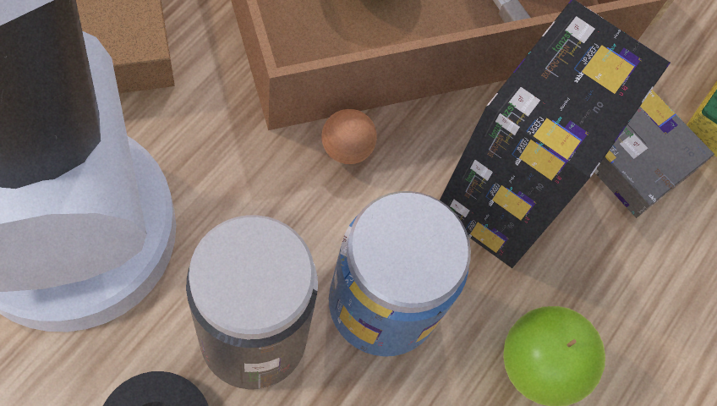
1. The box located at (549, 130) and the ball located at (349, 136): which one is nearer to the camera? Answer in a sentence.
Between the box located at (549, 130) and the ball located at (349, 136), the lens is nearest to the box.
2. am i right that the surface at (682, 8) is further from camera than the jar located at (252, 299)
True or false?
True.
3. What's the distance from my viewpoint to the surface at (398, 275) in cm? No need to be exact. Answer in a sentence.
From where the picture was taken, the surface at (398, 275) is about 48 cm away.
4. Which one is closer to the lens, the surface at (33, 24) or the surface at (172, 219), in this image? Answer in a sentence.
Checking the surface at (33, 24) against the surface at (172, 219), the one with less depth is the surface at (33, 24).
